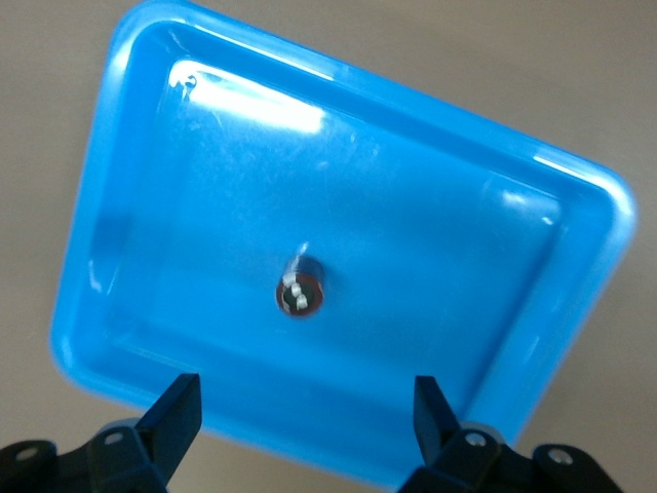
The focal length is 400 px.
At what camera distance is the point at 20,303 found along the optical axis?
0.963 feet

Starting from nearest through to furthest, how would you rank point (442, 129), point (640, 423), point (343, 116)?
point (442, 129) → point (343, 116) → point (640, 423)

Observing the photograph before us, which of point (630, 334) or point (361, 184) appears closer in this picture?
point (361, 184)

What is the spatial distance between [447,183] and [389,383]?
15.6 cm

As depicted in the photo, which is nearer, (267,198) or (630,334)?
(267,198)

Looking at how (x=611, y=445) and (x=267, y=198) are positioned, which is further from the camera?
(x=611, y=445)

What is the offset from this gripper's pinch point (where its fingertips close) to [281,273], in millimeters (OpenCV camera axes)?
(-26, -46, 122)

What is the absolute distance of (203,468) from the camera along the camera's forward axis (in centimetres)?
32.6

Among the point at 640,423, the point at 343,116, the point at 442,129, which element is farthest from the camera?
the point at 640,423

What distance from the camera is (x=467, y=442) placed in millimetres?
106

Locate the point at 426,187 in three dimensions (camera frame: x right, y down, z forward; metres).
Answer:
(0.064, -0.043, 0.270)

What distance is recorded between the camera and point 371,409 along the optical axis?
1.019 feet

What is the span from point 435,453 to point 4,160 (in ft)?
1.048

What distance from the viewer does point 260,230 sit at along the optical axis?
0.914 ft

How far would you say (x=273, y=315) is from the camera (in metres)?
0.294

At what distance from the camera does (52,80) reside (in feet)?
0.841

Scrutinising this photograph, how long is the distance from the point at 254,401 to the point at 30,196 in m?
0.216

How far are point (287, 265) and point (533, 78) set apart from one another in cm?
20.3

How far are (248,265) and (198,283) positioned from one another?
0.131ft

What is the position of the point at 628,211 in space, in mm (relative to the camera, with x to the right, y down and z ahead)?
(181, -24, 240)

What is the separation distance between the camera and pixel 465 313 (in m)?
0.291

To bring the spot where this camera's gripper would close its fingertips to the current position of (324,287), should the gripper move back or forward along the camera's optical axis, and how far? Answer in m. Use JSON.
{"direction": "forward", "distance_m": 0.123}

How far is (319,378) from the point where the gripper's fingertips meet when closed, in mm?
145

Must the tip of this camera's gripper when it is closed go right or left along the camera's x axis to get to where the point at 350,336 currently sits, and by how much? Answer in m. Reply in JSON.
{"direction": "right", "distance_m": 0.024}

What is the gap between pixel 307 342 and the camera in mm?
298

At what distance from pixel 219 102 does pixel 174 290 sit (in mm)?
136

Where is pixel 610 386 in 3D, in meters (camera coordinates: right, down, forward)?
(0.215, 0.105, 0.305)
